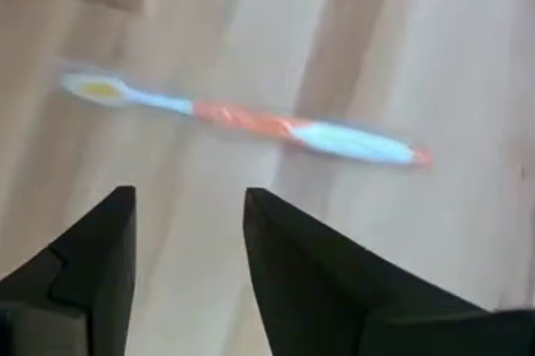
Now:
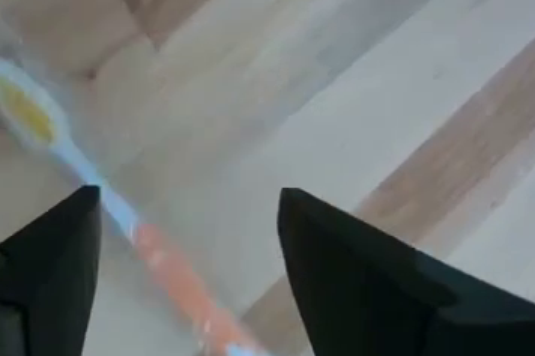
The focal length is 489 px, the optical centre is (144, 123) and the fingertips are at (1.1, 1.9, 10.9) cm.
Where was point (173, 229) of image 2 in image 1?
[217, 92]
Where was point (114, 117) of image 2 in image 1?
[145, 63]
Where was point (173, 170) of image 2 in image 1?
[194, 65]
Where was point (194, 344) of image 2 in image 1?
[275, 142]
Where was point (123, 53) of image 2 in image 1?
[129, 30]
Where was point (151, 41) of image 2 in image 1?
[136, 13]
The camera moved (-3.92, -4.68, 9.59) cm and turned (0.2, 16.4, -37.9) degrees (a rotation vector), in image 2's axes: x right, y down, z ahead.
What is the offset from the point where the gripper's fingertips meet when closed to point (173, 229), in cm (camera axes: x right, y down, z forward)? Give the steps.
Same point in image 1: (217, 92)
Lens distortion: small
Without the rotation = (217, 92) rotated by (-0.2, -16.4, 37.9) degrees = (89, 100)
Parallax in y = 100 - 229 = -129 px
Pixels from centre = 100 - 123 = -23 px
Depth = (focal length · move down - pixels from centre · move ahead) / parallax = (489 · (-4.68) - (-23) · 9.59) / (-129) = (-2288.52 - (-220.57)) / (-129) = -2067.95 / (-129) = 16.0 cm
Right of the camera = (x - centre x) · depth / focal length = (173 - 144) · 16.0 / 489 = 0.9 cm
Down from the camera = (y - centre y) · depth / focal length = (229 - 123) · 16.0 / 489 = 3.5 cm
Offset = (right, down, depth) - fingertips = (0.9, 3.5, 16.0) - (1.1, 1.9, 10.9) = (-0.2, 1.6, 5.1) cm
Would the fingertips close on that exact spot? no
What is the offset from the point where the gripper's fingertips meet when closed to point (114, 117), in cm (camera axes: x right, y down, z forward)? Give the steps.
Same point in image 1: (145, 63)
Lens distortion: small
Without the rotation = (145, 63) rotated by (-0.2, -16.4, 37.9) degrees = (50, 31)
Parallax in y = 31 - 117 = -86 px
Pixels from centre = 31 - 123 = -92 px
Depth = (focal length · move down - pixels from centre · move ahead) / parallax = (489 · (-4.68) - (-92) · 9.59) / (-86) = (-2288.52 - (-882.28)) / (-86) = -1406.24 / (-86) = 16.4 cm
Right of the camera = (x - centre x) · depth / focal length = (114 - 144) · 16.4 / 489 = -1.0 cm
Down from the camera = (y - centre y) · depth / focal length = (117 - 123) · 16.4 / 489 = -0.2 cm
Offset = (right, down, depth) - fingertips = (-1.0, -0.2, 16.4) - (1.1, 1.9, 10.9) = (-2.1, -2.1, 5.5) cm
Would the fingertips close on that exact spot? no
